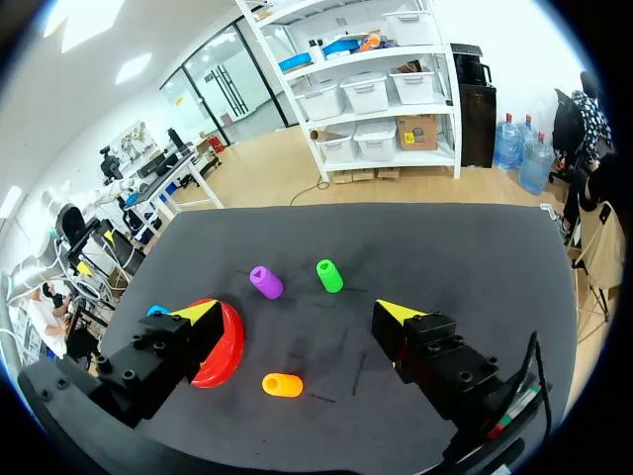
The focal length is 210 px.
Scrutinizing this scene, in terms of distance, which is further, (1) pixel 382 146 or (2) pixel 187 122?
(2) pixel 187 122

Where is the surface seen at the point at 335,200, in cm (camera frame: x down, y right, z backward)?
(-23.2, 23.8, -156.3)

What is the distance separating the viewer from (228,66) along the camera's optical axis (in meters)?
2.729

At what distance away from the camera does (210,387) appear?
24.8cm

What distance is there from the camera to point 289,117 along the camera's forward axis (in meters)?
3.329

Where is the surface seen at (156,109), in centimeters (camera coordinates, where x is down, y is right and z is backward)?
(-291.8, -353.1, -343.1)

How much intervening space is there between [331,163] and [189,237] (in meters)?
1.310

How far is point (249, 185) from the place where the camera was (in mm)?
2346

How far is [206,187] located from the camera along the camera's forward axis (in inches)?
85.26

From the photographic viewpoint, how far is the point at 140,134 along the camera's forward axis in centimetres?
326.0

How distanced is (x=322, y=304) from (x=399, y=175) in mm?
1453

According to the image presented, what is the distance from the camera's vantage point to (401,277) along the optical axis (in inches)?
10.80

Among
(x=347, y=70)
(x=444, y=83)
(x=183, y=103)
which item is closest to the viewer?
(x=444, y=83)

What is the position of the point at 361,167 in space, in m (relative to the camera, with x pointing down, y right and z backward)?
(-0.480, 0.432, -1.495)

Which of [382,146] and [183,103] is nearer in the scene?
[382,146]

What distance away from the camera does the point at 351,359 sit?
0.225m

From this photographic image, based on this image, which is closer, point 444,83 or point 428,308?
point 428,308

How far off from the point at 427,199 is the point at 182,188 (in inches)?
173.35

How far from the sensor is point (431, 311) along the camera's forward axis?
22.3 cm

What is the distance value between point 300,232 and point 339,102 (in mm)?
1186

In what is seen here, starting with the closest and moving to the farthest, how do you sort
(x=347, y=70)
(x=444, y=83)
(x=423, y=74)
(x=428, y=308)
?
(x=428, y=308)
(x=423, y=74)
(x=444, y=83)
(x=347, y=70)

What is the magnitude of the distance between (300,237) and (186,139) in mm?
5377

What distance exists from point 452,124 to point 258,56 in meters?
3.081
